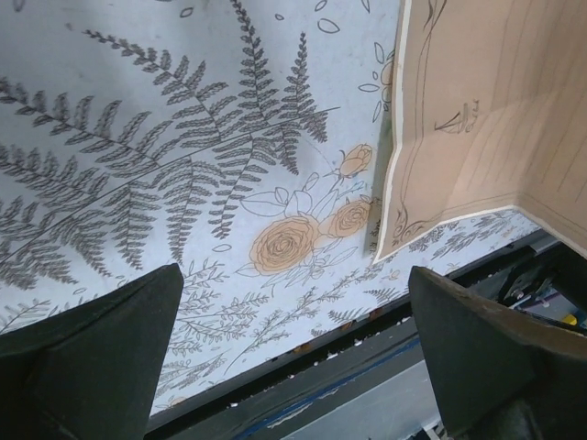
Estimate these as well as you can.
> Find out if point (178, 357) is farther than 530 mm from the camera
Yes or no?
No.
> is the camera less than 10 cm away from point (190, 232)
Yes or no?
No.
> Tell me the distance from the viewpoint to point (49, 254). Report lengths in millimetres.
148 mm.
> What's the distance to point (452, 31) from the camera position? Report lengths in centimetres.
Its depth is about 17 cm.
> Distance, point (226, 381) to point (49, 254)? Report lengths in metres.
Approximately 0.17 m.
